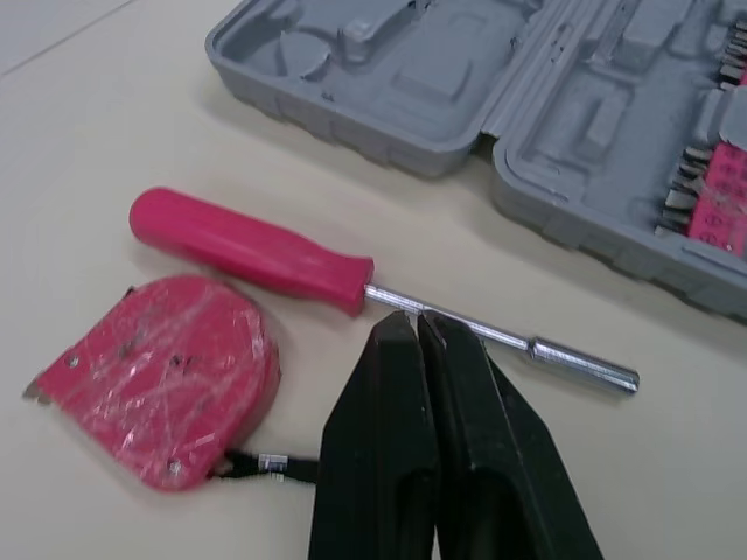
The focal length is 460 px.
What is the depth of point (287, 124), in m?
0.194
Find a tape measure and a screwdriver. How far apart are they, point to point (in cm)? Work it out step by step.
Tape measure: pixel (165, 373), depth ≈ 12.9 cm
Screwdriver: pixel (252, 250), depth ≈ 14.6 cm
Gap across the image ≈ 4.1 cm
Depth gap = 14.6 - 12.9 = 1.7 cm
Total distance = sqrt(gap across the image^2 + depth gap^2) = sqrt(4.1^2 + 1.7^2) = 4.4 cm
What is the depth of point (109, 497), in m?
0.132
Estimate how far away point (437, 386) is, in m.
0.070
